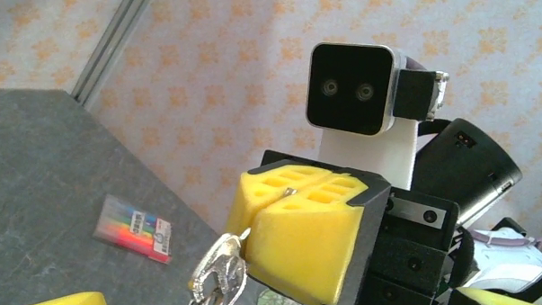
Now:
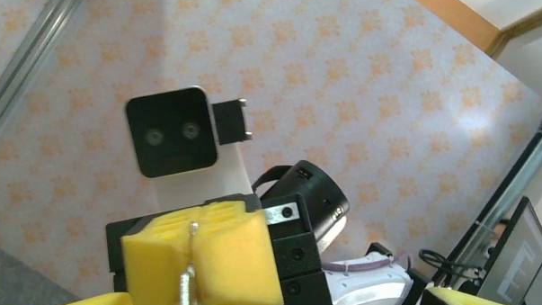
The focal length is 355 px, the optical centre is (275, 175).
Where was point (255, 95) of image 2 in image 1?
[380, 14]
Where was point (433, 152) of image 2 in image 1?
out of view
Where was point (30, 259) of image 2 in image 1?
[146, 160]
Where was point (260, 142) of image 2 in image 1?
hidden
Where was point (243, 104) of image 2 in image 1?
moved
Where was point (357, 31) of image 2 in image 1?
out of view
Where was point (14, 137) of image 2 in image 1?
[140, 44]
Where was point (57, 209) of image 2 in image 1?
[171, 117]
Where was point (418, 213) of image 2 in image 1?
out of view
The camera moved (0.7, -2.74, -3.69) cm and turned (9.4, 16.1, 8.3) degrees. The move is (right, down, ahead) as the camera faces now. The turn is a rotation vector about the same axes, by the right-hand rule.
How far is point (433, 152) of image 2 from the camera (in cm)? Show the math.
Same point in image 1: out of view, so can't triangulate
Depth by eye ≈ 80.5 cm
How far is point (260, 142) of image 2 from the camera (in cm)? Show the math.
Same point in image 1: hidden, so can't triangulate
Depth by eye ≈ 78.9 cm
